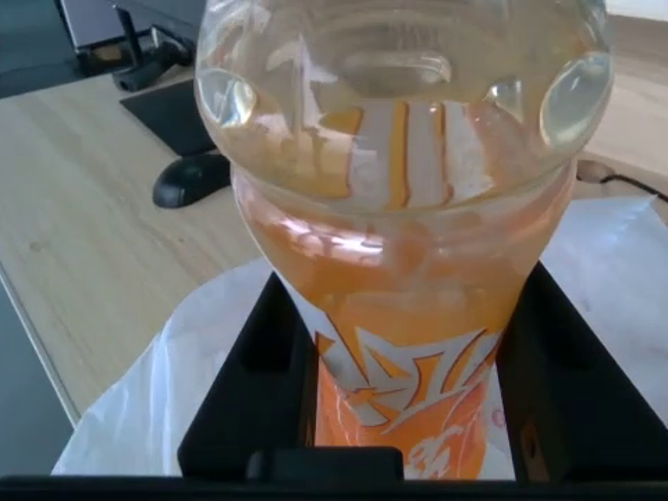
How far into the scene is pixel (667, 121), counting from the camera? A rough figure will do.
15 inches

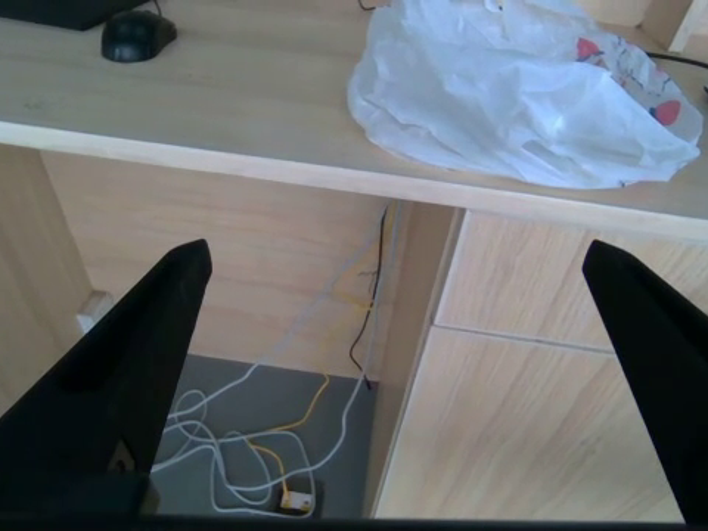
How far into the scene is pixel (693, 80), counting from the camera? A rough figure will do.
21 inches

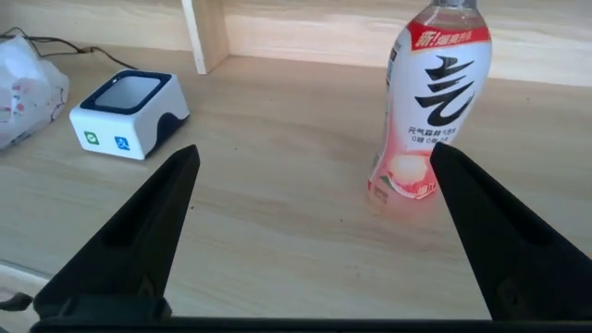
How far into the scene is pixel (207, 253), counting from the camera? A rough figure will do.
10 inches

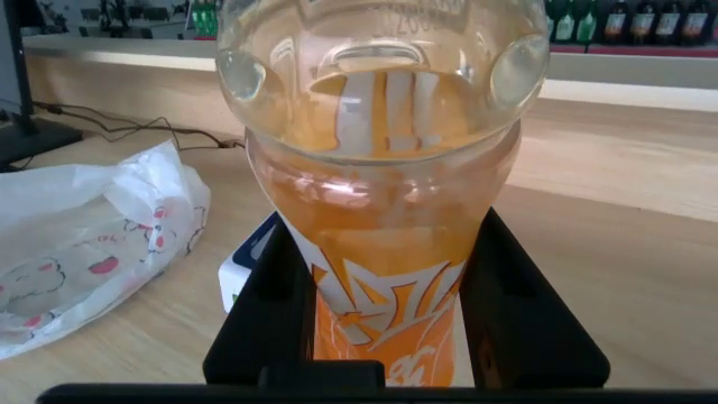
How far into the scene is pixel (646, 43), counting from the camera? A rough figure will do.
51 inches

